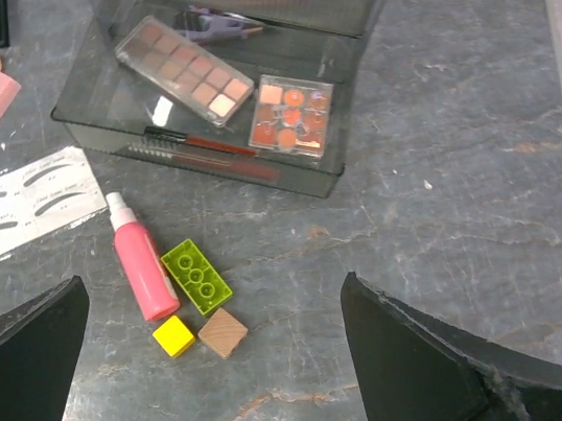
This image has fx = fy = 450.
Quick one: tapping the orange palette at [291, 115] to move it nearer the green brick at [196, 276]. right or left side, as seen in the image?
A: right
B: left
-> A
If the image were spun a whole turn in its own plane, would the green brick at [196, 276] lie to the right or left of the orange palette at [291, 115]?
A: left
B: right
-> A
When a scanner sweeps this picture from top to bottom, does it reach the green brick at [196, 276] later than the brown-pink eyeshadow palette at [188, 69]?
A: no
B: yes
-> B
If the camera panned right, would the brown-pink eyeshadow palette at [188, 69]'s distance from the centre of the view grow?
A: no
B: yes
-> B
